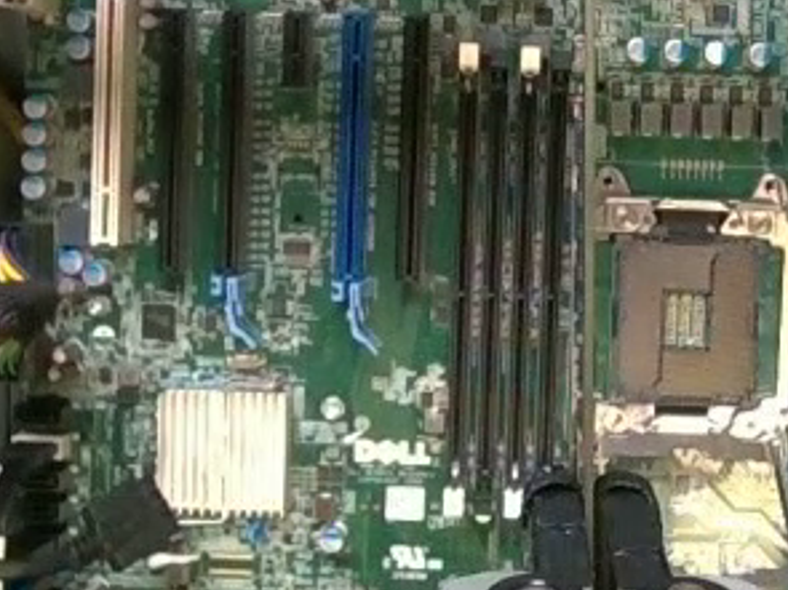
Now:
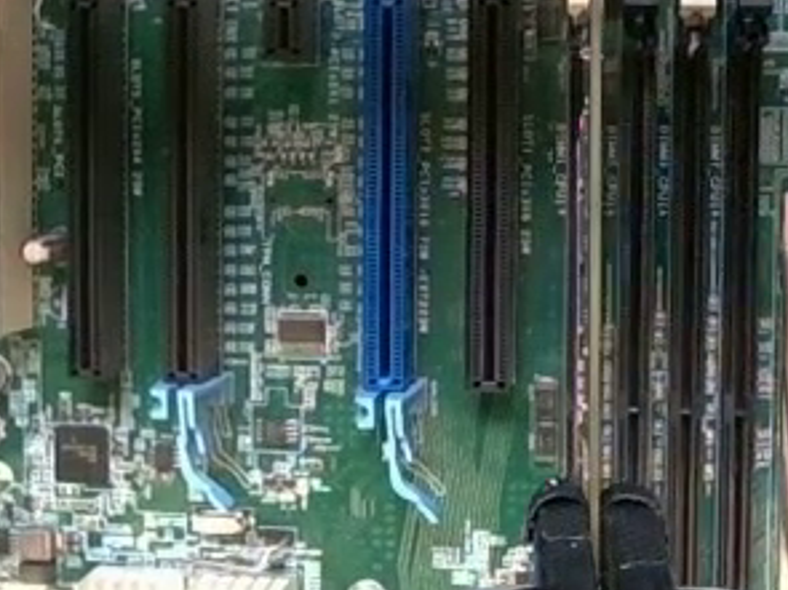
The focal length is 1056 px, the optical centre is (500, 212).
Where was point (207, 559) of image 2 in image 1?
[236, 384]
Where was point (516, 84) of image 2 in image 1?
[429, 106]
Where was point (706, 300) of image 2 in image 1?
[534, 234]
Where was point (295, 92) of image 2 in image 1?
[297, 106]
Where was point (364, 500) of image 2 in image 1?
[332, 349]
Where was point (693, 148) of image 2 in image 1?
[528, 146]
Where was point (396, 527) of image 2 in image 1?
[351, 366]
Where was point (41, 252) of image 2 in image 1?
[145, 196]
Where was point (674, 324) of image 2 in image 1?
[516, 247]
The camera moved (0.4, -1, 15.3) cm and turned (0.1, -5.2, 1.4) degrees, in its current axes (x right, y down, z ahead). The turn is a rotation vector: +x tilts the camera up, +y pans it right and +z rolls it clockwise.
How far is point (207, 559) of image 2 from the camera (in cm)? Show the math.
In image 1: (236, 384)
Lens distortion: small
Without the rotation = (236, 384) rotated by (-0.1, 5.2, -1.4) degrees = (340, 388)
Parallax in y = 388 - 559 = -171 px
Pixels from centre = 388 - 212 = 176 px
Depth = (focal length · move down - pixels from centre · move ahead) / parallax = (1056 · (-1) - 176 · 15.3) / (-171) = (-1056 - 2692.8) / (-171) = -3748.8 / (-171) = 21.9 cm
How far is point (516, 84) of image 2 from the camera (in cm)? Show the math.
In image 1: (429, 106)
Lens distortion: small
Without the rotation = (429, 106) rotated by (-0.1, 5.2, -1.4) degrees = (522, 109)
Parallax in y = 109 - 84 = 25 px
Pixels from centre = 109 - 212 = -103 px
Depth = (focal length · move down - pixels from centre · move ahead) / parallax = (1056 · (-1) - (-103) · 15.3) / 25 = (-1056 - (-1575.9)) / 25 = 519.9 / 25 = 20.8 cm
